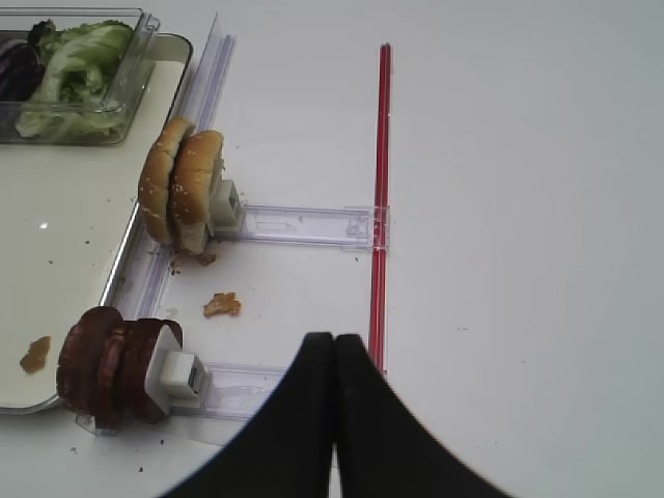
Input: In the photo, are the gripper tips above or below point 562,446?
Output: Above.
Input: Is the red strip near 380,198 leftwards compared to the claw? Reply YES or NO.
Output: NO.
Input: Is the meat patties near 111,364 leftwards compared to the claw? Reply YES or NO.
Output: YES.
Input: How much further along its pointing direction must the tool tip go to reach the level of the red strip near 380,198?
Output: 28.1 centimeters.
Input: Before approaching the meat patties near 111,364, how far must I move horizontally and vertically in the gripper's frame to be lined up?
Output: 11.5 centimeters left, 9.3 centimeters down.
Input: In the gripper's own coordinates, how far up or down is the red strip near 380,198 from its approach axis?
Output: 5.5 centimeters down.
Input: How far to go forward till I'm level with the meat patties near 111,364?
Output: 11.7 centimeters.
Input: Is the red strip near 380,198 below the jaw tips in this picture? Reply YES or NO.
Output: NO.
